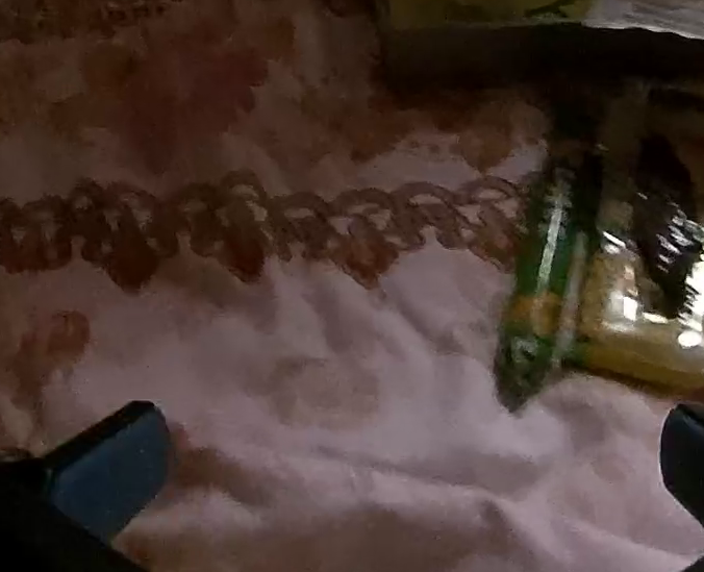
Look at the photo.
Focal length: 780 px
Can you estimate how far the green stick pack at <542, 270> is from the point at <657, 321> (metres)?
=> 0.044
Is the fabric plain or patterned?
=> Patterned
What distance separates pixel <371, 126> from pixel <31, 55> (metres)?
=> 0.190
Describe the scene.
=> A dim, slightly blurry view looks down on wrinkled pale pinkish fabric with a brownish decorative band across it. Shiny packaging in green and yellow lies at the right, with another partly visible item at the top right. Two dark bluish gripper fingers show at the lower left and right edges.
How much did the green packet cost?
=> The photo can't show what the green packet cost.
